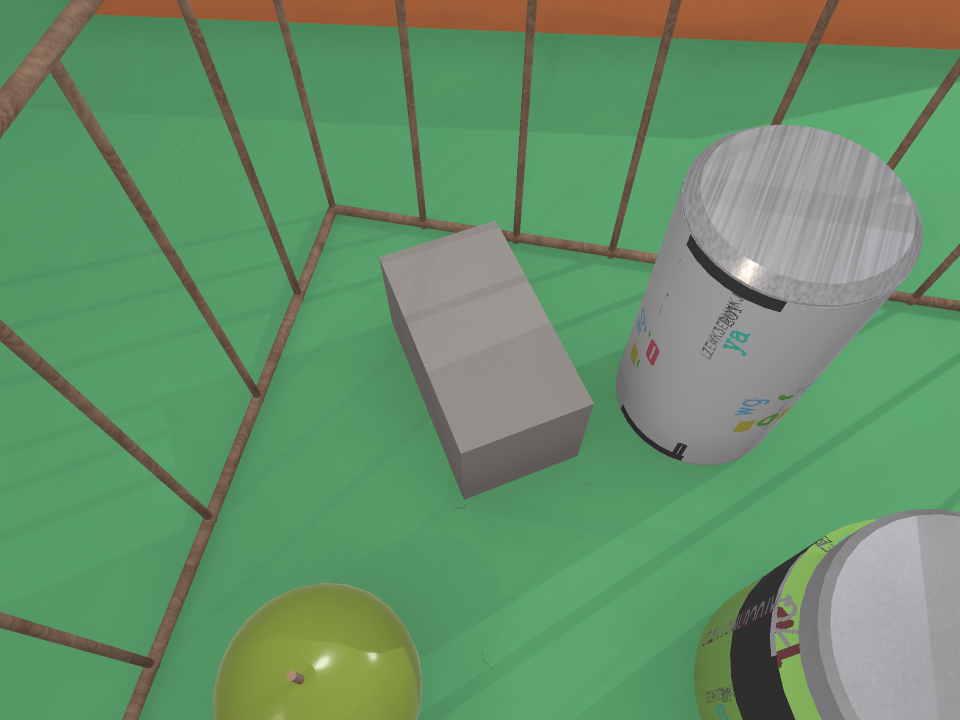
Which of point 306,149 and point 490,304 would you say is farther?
point 306,149

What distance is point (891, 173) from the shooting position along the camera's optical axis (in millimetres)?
200

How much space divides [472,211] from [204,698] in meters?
0.239

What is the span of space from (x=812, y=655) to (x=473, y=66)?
351mm

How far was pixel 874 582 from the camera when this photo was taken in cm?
16.2

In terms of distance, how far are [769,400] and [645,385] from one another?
0.147 feet

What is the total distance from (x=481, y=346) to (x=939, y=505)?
0.192m

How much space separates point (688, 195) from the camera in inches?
7.84

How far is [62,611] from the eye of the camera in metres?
0.258

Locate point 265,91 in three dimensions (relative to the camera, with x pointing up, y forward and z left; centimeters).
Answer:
(15.1, 39.6, 12.1)

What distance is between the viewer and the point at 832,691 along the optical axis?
153 millimetres

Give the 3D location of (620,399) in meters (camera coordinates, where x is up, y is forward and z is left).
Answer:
(-0.016, 0.291, -0.058)

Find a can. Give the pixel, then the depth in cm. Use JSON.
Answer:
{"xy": [761, 286], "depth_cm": 18.4}

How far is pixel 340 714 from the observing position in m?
0.191

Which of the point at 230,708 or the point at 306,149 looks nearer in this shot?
the point at 230,708

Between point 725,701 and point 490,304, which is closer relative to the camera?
point 725,701

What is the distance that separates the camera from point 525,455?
0.862 feet

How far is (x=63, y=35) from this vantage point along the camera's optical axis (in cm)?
15.4
